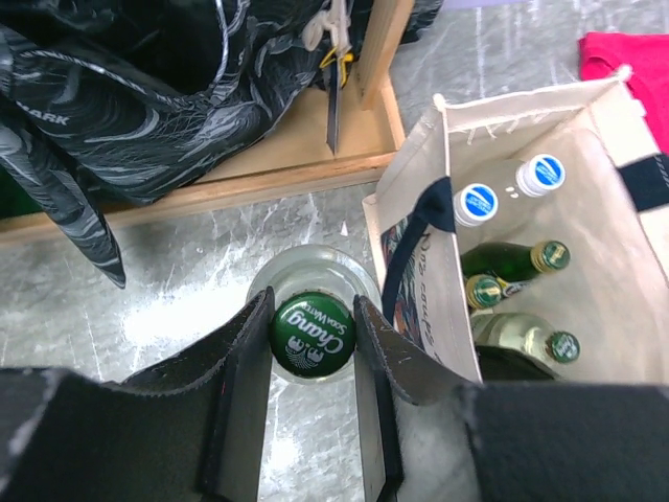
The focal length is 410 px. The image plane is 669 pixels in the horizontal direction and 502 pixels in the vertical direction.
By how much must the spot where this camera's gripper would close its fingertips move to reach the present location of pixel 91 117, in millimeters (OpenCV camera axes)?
(-112, -84, 48)

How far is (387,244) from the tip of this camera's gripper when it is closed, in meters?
0.31

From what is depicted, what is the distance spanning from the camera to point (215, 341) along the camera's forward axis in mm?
94

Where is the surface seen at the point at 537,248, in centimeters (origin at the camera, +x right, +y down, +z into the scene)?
(17.5, -0.5, 34.8)

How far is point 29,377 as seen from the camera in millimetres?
34

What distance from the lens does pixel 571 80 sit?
1.948ft

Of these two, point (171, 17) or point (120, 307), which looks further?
point (120, 307)

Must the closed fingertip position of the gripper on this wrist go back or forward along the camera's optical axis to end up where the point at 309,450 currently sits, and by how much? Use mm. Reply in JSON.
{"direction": "back", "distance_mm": 94}

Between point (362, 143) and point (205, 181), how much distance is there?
8.05 inches

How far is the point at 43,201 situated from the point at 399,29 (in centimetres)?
33.8

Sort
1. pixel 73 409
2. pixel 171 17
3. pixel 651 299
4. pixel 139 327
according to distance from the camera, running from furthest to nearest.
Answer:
pixel 139 327 → pixel 651 299 → pixel 171 17 → pixel 73 409

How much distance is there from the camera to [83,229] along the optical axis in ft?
0.98

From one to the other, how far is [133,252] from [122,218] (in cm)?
4.6

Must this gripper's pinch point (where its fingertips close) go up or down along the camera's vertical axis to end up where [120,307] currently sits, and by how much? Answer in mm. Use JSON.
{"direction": "down", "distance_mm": 45}

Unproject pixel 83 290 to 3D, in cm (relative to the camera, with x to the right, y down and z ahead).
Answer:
(-28.9, 4.2, 46.9)

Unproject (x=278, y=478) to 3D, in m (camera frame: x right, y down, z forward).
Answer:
(-0.009, 0.039, 0.070)

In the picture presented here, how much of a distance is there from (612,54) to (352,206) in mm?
443

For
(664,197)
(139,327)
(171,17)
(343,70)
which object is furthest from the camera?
(139,327)

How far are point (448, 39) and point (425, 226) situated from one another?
42.9cm

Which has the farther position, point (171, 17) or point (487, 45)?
point (487, 45)

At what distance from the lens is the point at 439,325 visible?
0.30 meters

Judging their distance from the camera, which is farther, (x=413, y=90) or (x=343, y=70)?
(x=413, y=90)

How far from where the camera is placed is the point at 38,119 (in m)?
0.19

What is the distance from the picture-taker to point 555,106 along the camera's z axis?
30.2 cm

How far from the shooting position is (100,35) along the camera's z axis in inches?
8.10

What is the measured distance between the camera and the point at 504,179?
36.0cm

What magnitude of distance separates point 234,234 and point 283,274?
0.35 m
